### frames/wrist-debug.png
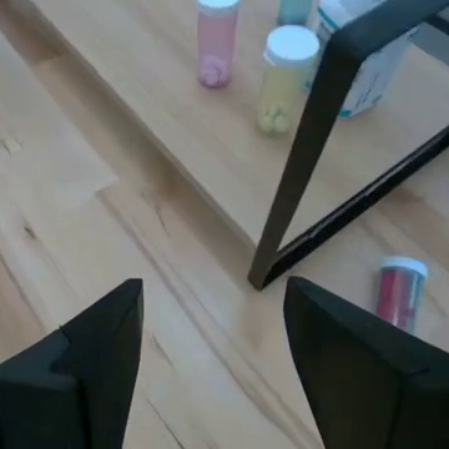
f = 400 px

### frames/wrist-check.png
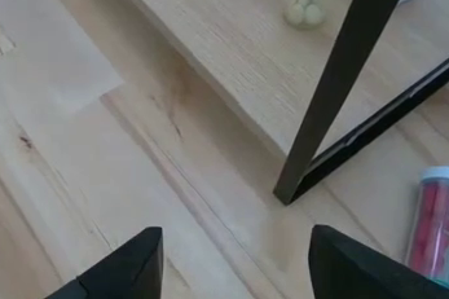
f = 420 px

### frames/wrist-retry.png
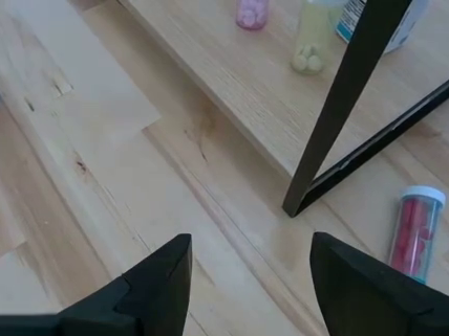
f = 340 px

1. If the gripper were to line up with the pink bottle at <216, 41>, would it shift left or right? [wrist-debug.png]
The side of the gripper that the pink bottle at <216, 41> is on is the right.
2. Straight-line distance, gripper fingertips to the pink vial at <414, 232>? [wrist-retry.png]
The gap between the jaw tips and the pink vial at <414, 232> is about 15.8 centimeters.
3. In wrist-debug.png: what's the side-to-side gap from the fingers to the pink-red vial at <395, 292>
The horizontal offset in the image from the tool tip to the pink-red vial at <395, 292> is 11.8 centimeters to the right.
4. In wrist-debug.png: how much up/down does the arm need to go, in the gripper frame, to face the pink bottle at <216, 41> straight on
Relative to where the jaws point in the wrist view, the pink bottle at <216, 41> is 7.5 centimeters up.
